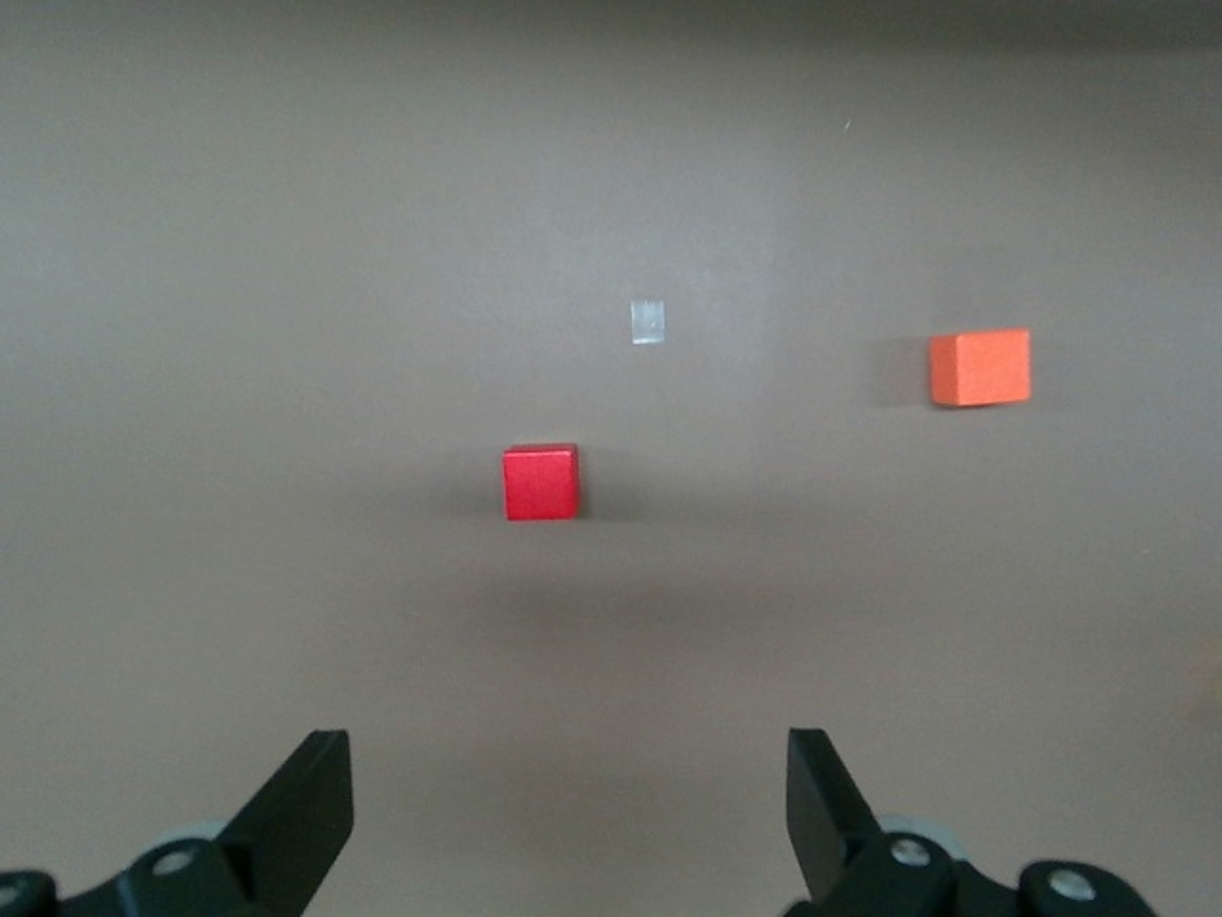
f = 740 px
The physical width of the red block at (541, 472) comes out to 5 cm.
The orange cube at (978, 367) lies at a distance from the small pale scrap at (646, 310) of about 24 cm.
